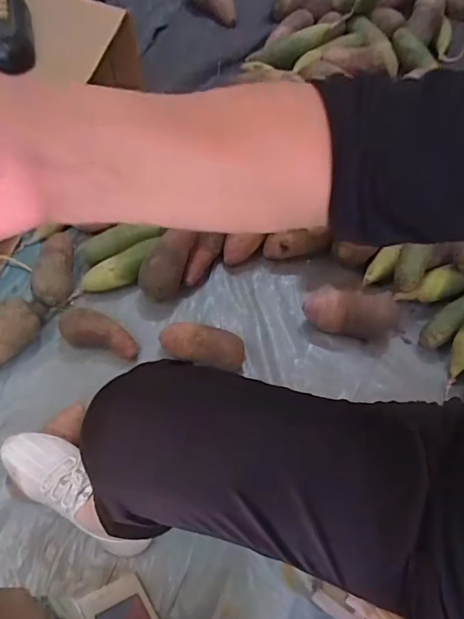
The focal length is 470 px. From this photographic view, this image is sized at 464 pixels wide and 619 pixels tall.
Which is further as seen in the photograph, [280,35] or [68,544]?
[280,35]

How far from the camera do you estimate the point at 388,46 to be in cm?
126.0

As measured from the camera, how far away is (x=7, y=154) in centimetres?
20.7

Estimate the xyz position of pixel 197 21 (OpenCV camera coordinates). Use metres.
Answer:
(-0.088, -0.714, 1.362)

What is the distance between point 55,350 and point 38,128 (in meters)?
0.68

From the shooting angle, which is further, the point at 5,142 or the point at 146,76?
the point at 146,76

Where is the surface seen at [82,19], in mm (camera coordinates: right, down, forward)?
(-310, -580, 1101)

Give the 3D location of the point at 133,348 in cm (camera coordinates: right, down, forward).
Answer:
(-17.1, 7.5, 81.9)

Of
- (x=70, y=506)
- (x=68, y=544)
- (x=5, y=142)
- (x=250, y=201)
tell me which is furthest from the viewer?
(x=68, y=544)

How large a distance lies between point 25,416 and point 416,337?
0.71 m

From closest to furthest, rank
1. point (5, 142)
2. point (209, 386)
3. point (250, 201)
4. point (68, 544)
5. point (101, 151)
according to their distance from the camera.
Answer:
point (5, 142) → point (101, 151) → point (250, 201) → point (209, 386) → point (68, 544)

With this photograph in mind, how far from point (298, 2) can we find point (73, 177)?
1.37m

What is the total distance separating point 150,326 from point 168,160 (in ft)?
2.14

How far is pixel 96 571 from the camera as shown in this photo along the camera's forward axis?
0.63 meters

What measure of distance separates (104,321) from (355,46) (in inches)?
35.71

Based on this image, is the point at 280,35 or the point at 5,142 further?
the point at 280,35

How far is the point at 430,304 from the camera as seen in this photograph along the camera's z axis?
89.2cm

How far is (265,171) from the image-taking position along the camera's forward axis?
274 mm

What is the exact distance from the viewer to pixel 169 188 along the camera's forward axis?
0.25 m

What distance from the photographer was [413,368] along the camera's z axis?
0.82 meters

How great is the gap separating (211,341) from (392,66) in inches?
35.57

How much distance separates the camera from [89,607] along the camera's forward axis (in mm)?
544

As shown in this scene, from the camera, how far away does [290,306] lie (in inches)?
35.93
